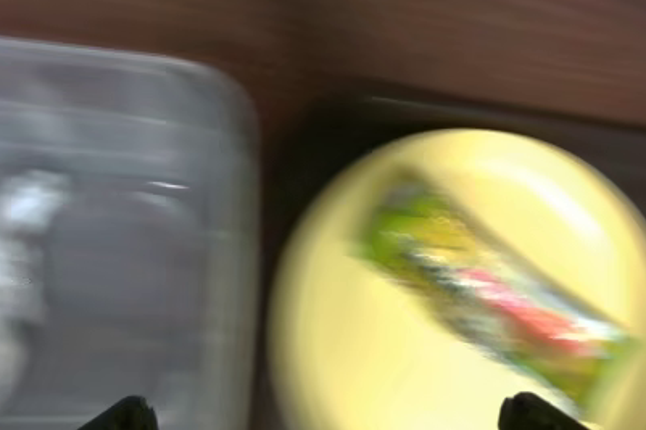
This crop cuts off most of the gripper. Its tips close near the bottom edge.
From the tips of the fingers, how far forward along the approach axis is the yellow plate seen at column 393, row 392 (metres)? 0.115
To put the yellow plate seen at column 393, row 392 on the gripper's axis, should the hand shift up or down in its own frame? down
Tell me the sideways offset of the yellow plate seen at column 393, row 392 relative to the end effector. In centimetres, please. right 3.2
